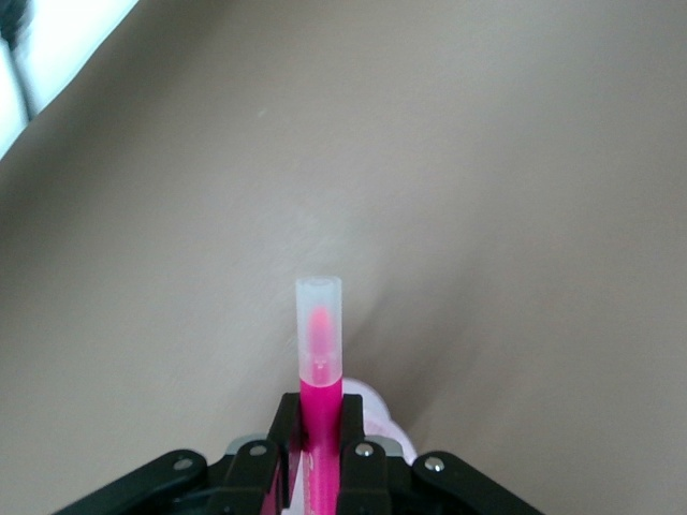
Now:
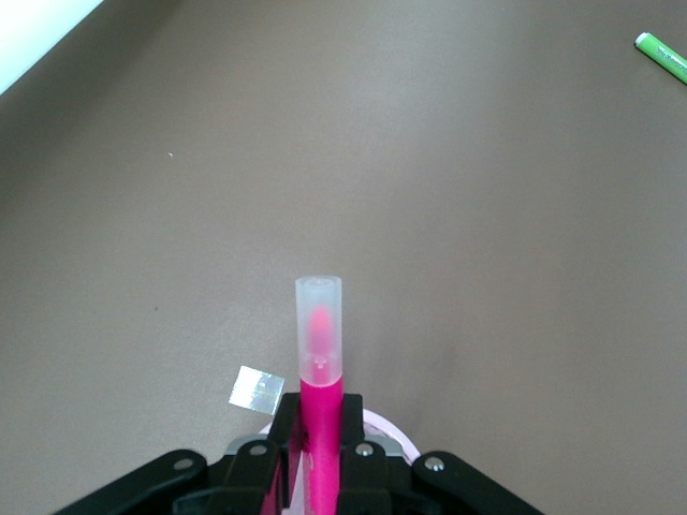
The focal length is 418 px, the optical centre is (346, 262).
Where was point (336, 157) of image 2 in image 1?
[415, 138]
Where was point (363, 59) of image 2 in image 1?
[470, 19]
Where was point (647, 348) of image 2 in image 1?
[663, 385]
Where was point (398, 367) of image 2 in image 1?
[425, 354]
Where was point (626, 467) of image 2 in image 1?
[597, 476]
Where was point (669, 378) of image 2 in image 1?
[672, 415]
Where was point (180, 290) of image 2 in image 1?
[253, 252]
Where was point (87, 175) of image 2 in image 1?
[183, 126]
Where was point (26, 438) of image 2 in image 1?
[133, 348]
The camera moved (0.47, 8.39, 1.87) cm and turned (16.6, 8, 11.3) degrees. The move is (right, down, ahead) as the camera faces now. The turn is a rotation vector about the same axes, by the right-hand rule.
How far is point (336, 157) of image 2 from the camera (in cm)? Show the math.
Same point in image 1: (415, 138)
Lens distortion: small
Corrected for the turn = (415, 138) rotated by (-16.6, -8, -11.3) degrees = (342, 258)
Shift in y = 258 - 157 = 101 px
Pixels from centre = 258 - 262 = -4 px
Depth = (focal length * move down - pixels from centre * move ahead) / shift = (418 * 8.39 - (-4) * 1.87) / 101 = (3507.02 - (-7.48)) / 101 = 3514.5 / 101 = 34.8 cm
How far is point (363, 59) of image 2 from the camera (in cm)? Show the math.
Same point in image 1: (470, 19)
Lens distortion: small
Corrected for the turn = (470, 19) rotated by (-16.6, -8, -11.3) degrees = (366, 153)
Shift in y = 153 - 59 = 94 px
Pixels from centre = 153 - 262 = -109 px
Depth = (focal length * move down - pixels from centre * move ahead) / shift = (418 * 8.39 - (-109) * 1.87) / 94 = (3507.02 - (-203.83)) / 94 = 3710.85 / 94 = 39.5 cm
